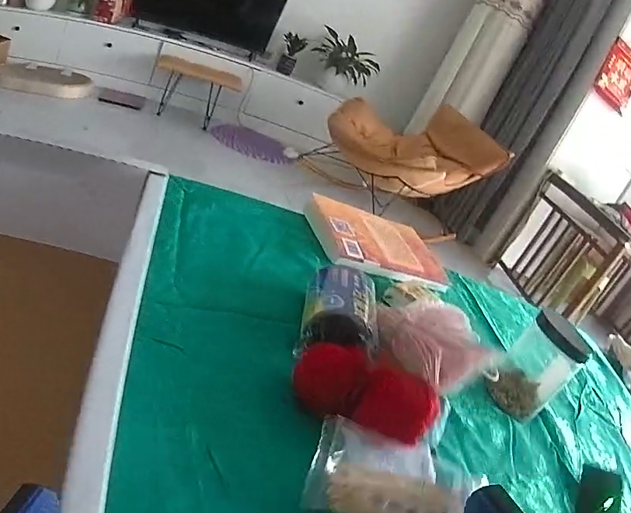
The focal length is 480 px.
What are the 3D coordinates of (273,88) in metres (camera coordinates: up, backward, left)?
(1.013, -2.755, 0.224)

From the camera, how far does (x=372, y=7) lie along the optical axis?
272.3 centimetres

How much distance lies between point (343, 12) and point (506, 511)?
3076 mm

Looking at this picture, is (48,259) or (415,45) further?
(415,45)

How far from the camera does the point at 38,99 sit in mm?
2108

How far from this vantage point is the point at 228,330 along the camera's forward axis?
0.42 metres

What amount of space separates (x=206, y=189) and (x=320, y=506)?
464 millimetres

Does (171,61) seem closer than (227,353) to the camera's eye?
No

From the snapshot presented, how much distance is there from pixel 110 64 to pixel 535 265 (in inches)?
104.53

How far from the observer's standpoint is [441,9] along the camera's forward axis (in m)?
2.76

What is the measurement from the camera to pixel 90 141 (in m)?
1.92

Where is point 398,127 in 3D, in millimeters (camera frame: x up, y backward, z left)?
(885, -3164, -568)

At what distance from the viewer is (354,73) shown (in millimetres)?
2888

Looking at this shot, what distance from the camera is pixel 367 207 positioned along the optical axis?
8.161 feet

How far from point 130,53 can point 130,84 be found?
0.19 m

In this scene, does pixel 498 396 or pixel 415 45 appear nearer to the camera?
pixel 498 396

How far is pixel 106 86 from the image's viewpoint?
2509 mm

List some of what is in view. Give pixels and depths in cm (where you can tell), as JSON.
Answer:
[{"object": "orange book", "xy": [376, 239], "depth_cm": 69.6}, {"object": "white box", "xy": [128, 313], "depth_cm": 23.8}, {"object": "pink puff", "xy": [427, 336]}, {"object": "blue-and-black roll", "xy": [343, 305], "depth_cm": 43.6}, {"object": "dark lid", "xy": [563, 336], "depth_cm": 48.4}]
